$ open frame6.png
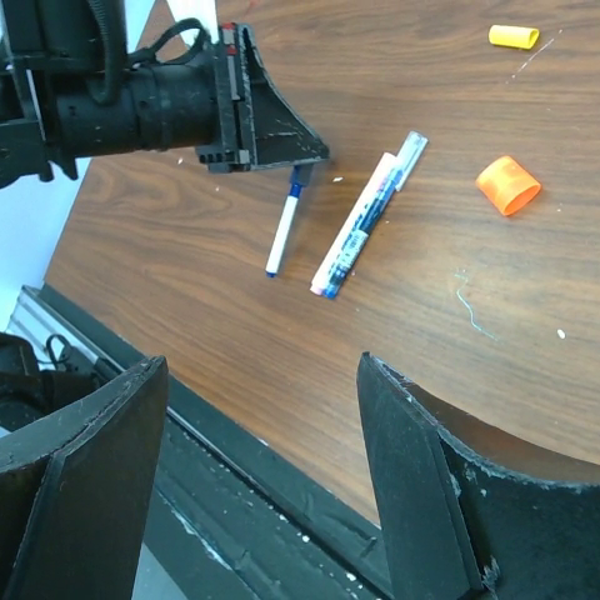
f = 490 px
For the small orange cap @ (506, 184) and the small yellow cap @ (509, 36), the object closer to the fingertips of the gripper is the small orange cap.
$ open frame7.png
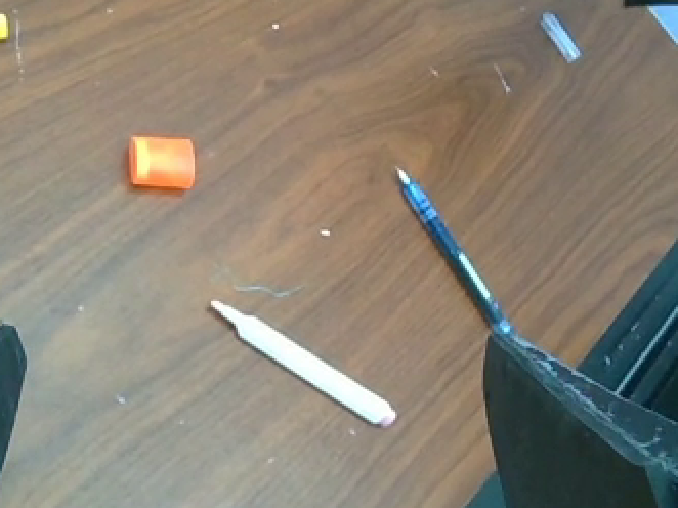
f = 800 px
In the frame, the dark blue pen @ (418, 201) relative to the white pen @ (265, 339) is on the right.
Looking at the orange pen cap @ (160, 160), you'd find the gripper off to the right in this shot.
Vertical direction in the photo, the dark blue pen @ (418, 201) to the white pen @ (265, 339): down.
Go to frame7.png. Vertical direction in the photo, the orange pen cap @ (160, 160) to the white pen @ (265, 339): down.
